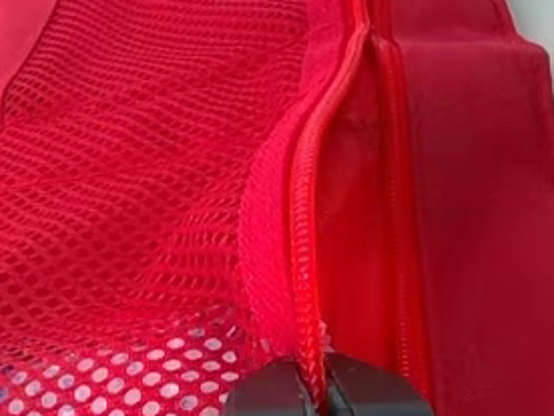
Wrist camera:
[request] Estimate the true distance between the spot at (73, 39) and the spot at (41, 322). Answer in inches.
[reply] 4.7in.
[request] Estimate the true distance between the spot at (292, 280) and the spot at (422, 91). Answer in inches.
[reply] 3.1in.
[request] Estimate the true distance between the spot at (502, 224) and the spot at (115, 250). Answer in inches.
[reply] 2.9in.
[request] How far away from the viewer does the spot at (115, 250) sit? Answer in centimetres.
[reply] 15.3cm.
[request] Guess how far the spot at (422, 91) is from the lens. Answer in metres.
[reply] 0.172m.
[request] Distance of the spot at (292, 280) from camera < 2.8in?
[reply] No.
